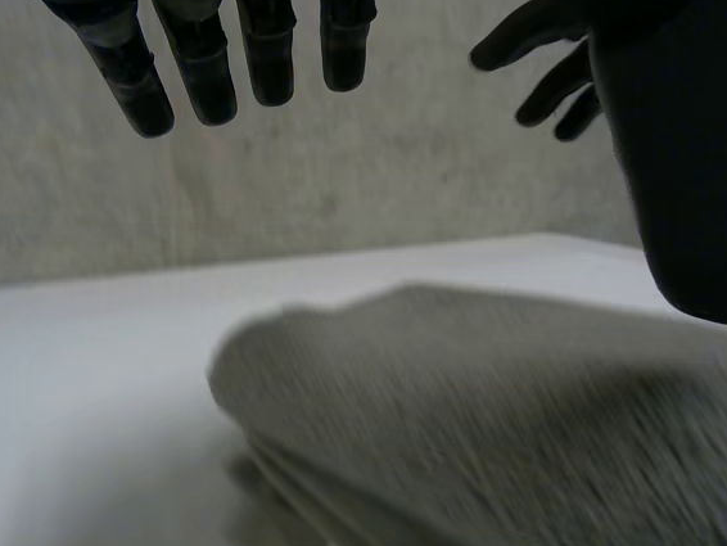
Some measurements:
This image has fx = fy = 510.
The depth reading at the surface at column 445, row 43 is 74 centimeters.
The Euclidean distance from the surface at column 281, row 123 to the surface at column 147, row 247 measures 23 centimeters.
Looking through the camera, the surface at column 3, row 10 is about 49 centimeters away.
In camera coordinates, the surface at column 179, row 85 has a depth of 58 centimeters.
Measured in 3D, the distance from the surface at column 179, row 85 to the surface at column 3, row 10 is 17 centimeters.
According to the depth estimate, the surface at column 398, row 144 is 74 centimeters from the camera.
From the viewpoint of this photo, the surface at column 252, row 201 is 65 centimeters away.
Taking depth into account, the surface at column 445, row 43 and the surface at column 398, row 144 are 17 centimeters apart.
